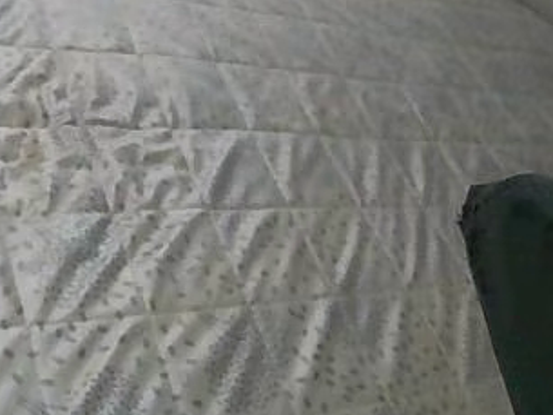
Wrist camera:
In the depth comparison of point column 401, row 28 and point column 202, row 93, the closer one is point column 202, row 93.
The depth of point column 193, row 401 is 549 mm.
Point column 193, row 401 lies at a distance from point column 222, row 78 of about 364 mm.
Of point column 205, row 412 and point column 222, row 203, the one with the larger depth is point column 222, row 203.
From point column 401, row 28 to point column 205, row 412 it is 687 mm.
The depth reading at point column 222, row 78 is 783 mm.
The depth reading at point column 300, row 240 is 707 mm.
